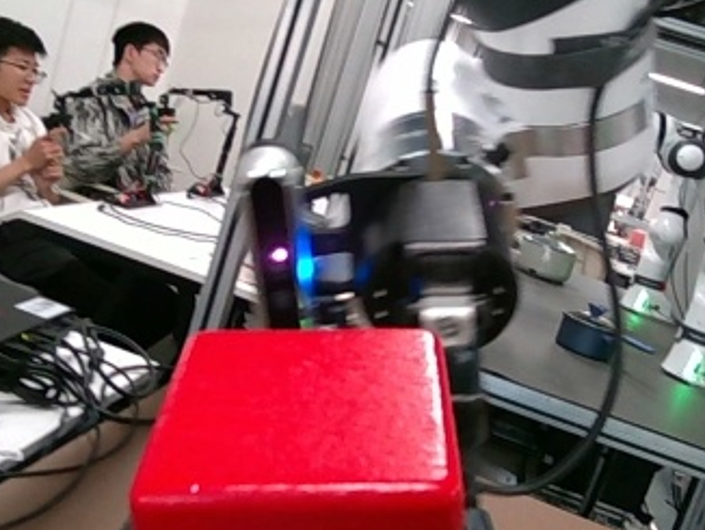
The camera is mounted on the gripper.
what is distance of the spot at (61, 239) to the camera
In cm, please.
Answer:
Approx. 219.8 centimeters.
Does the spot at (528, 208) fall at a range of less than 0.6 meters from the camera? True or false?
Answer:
True.
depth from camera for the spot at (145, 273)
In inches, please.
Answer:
Approx. 80.5 inches.
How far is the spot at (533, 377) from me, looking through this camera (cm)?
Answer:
Approx. 192.1 centimeters.
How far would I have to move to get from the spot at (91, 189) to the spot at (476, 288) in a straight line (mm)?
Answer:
Approx. 2516 millimeters.
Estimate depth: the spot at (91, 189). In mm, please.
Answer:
Approx. 2680 millimeters.
